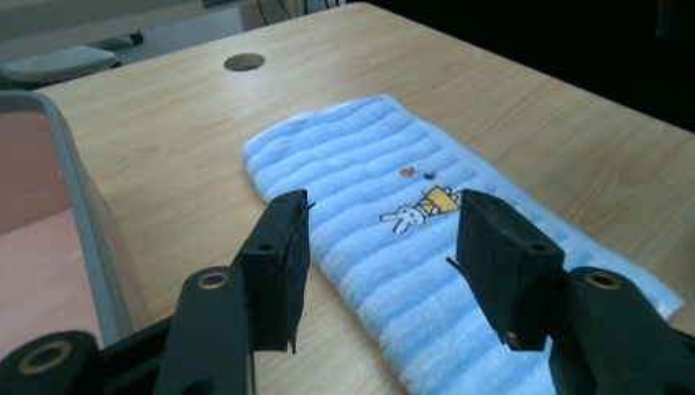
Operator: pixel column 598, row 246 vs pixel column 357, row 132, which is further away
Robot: That would be pixel column 357, row 132.
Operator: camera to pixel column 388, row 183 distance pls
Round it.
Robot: Estimated at 25 centimetres.
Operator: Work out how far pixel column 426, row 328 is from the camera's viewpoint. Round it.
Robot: Depth: 18 centimetres.
